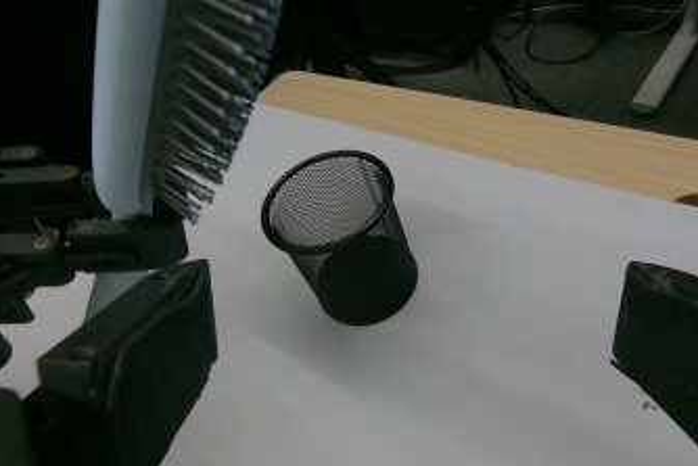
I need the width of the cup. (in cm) 7.2 cm
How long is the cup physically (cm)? 12.6 cm
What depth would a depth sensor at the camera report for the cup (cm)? 34.6 cm
